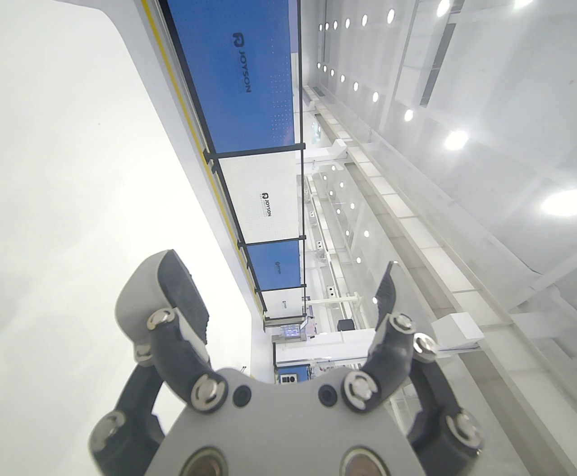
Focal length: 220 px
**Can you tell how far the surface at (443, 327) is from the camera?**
3.08 m.

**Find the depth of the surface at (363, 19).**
4.99 m.

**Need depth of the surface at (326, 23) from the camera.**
6.50 m.

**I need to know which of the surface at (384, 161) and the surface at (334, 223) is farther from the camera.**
The surface at (334, 223).

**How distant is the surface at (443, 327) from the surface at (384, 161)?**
3.91 m.

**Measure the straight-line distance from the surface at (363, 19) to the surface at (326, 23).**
2.28 m.

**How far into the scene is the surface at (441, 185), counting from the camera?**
3.74 m.

